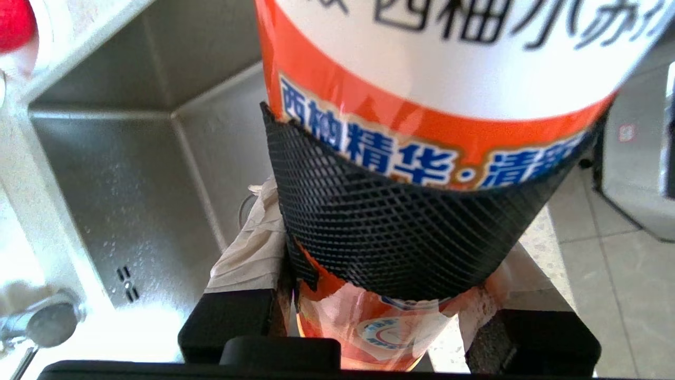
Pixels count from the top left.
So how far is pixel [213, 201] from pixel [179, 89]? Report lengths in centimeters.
roughly 19.0 centimeters
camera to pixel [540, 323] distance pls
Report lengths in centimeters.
roughly 8.0 centimeters
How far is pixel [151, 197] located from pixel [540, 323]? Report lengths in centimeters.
roughly 55.7 centimeters
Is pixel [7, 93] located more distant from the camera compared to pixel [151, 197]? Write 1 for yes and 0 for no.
0
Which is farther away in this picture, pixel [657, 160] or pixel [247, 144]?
pixel [657, 160]
